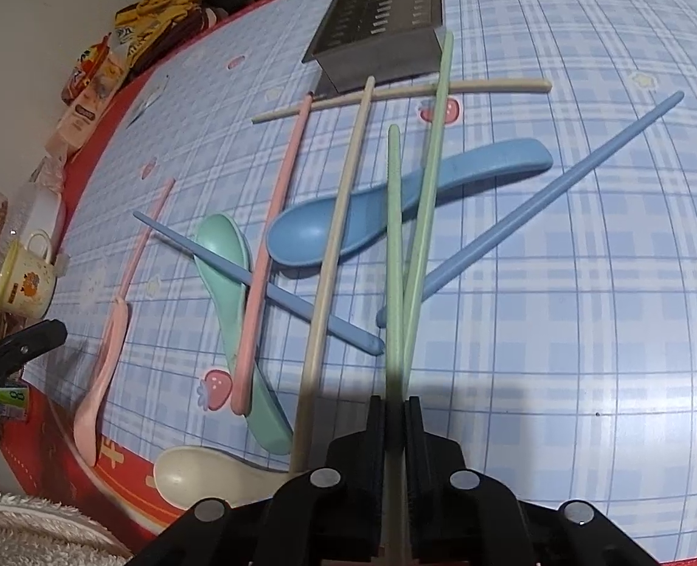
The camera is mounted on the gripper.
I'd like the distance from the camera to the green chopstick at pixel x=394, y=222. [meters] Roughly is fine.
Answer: 0.15m.
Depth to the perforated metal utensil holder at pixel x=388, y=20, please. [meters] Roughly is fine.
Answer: 0.28m.
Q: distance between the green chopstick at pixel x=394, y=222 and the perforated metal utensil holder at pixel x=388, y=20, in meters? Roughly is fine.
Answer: 0.25m.
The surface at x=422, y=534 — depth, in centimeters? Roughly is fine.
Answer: 6cm.
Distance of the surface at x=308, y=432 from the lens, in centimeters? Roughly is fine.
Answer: 15cm.
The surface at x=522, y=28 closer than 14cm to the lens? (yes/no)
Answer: No.
